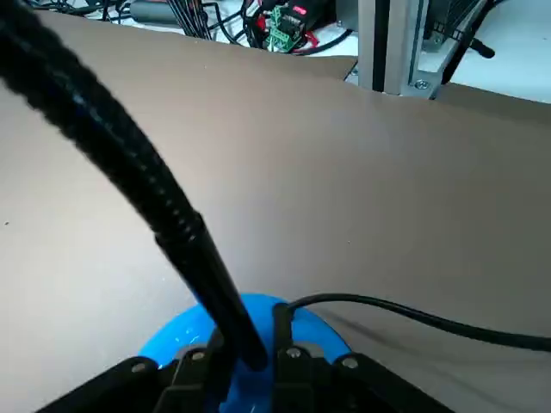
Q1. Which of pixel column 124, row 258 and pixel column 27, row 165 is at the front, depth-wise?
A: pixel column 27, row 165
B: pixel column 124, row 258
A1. B

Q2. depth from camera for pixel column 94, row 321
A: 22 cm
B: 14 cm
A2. A

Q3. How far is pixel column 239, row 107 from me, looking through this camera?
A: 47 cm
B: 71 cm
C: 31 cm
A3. C

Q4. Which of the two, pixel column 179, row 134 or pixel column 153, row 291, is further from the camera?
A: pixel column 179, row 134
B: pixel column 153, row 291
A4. A

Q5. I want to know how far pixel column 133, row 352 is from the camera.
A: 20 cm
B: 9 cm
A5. A

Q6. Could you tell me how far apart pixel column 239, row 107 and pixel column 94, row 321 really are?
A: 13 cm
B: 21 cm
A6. B

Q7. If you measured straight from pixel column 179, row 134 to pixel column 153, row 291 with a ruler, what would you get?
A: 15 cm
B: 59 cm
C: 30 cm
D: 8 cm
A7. A

